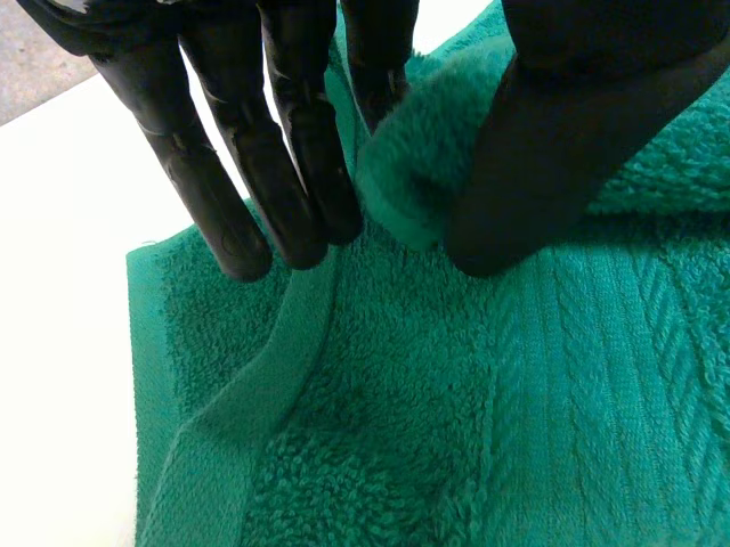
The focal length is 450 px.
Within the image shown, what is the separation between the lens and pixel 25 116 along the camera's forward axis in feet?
1.582

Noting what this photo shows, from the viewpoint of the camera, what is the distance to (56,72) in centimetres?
49.4

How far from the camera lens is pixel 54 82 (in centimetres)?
49.7

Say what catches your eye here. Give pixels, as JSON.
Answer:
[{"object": "towel", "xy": [514, 398]}]

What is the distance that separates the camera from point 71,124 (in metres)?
0.433

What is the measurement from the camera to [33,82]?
1.592 feet

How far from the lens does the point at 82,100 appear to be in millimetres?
468

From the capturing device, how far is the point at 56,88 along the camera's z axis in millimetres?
499
